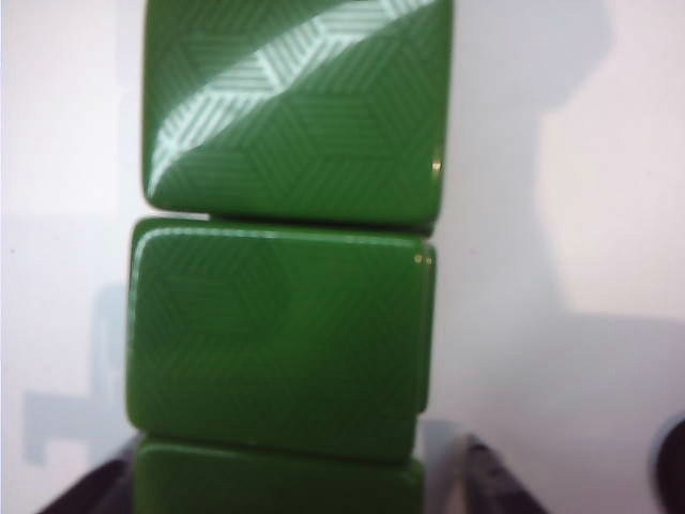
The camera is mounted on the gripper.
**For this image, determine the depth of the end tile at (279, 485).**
Approximately 7.0 centimeters.

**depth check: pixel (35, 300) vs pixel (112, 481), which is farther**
Pixel (35, 300).

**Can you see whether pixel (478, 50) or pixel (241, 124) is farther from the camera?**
Pixel (478, 50).

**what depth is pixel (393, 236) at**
Approximately 6.6 centimeters.

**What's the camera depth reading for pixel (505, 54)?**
Approximately 10.5 centimeters.

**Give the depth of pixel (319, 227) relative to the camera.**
Approximately 6.8 centimeters.

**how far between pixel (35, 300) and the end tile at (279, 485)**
Approximately 8.8 centimeters.

